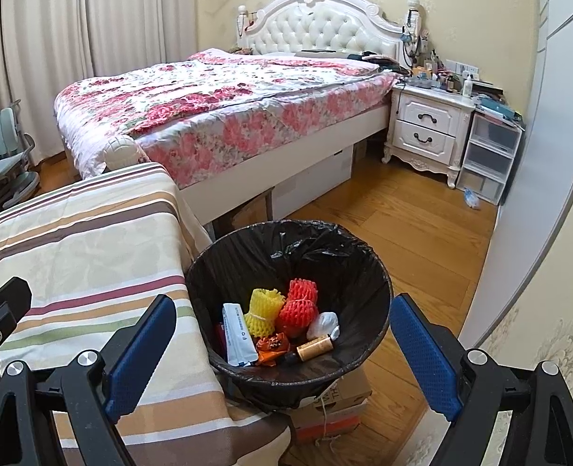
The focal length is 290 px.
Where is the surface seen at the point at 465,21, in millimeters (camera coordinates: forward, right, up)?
(1282, 1229, 1412)

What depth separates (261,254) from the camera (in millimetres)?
443

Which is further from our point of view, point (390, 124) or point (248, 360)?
point (390, 124)

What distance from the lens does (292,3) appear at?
1.972 meters

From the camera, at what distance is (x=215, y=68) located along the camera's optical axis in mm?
1660

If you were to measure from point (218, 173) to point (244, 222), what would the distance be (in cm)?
29.5

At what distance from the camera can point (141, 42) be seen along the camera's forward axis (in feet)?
7.320

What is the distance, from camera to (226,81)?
1.113m

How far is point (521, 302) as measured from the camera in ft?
1.158

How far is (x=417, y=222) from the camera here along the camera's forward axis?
1.350 meters

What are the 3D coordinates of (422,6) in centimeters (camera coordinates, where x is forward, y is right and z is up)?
(141.2, 97.5, 158.2)

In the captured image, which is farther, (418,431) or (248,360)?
(418,431)

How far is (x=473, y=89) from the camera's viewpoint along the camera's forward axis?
1406 mm

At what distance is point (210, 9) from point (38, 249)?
352.2cm

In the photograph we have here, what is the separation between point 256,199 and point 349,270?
2.627 ft

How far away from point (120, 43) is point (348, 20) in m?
2.173

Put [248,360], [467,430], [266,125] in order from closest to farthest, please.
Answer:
[467,430], [248,360], [266,125]
